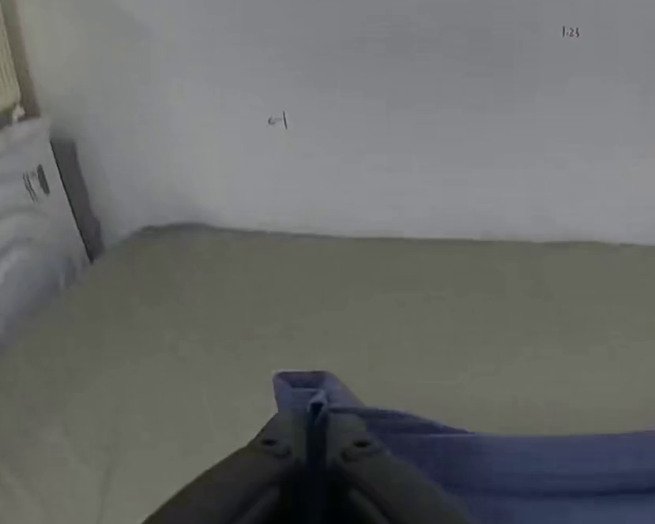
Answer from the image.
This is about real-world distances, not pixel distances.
Point (592,242) and point (175,54) are 1071 millimeters apart.
The range from the camera to point (175,54) is 934 millimeters.
Depth comparison of point (285,115) and point (611,426): the farther is point (285,115).
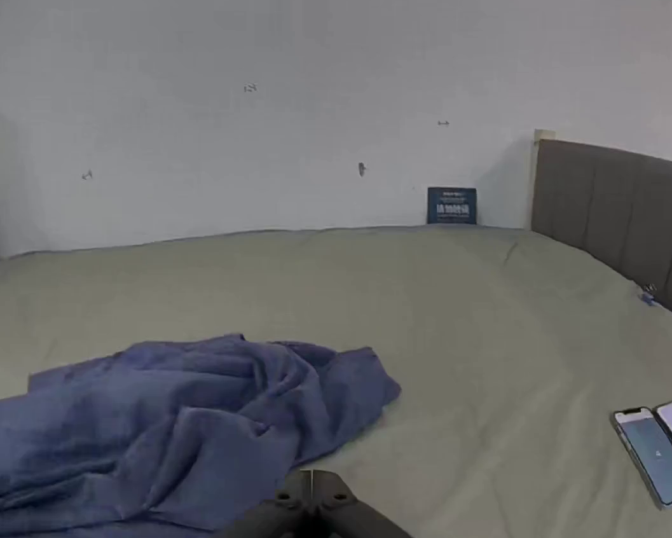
Point (290,60) and point (262,439) are 1090 millimeters apart.
The range from the camera to point (203,211) is 1168 millimeters.
Depth comparison of point (440,228) and point (262,439): the farther is point (440,228).
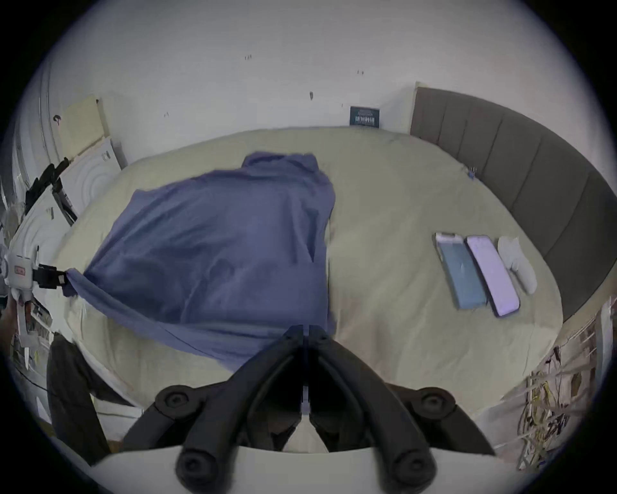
Point (223,110) and point (223,292) are 1145 millimeters apart.
The range from the camera to point (223,292) is 203 millimeters.
Depth comparison of point (454,263) and point (223,110): the farther is point (223,110).
